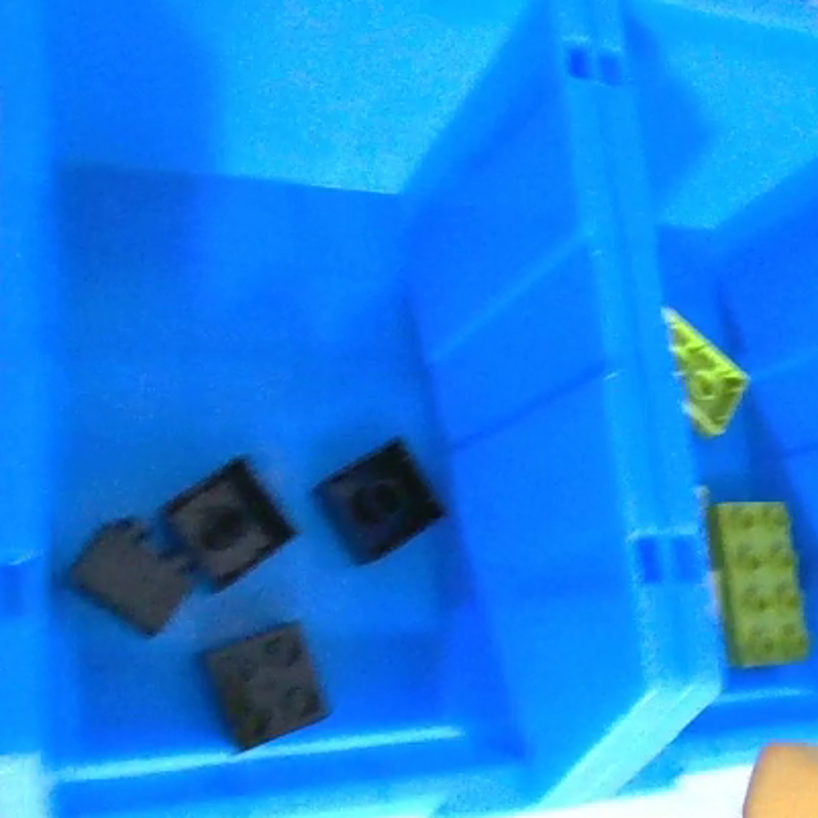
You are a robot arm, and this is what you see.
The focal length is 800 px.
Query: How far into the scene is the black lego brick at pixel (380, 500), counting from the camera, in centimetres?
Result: 27.6cm
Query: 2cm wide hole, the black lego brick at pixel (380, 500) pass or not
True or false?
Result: False
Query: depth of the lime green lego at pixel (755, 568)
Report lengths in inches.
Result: 12.1in
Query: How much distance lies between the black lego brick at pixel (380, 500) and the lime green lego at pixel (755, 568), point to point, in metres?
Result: 0.153m
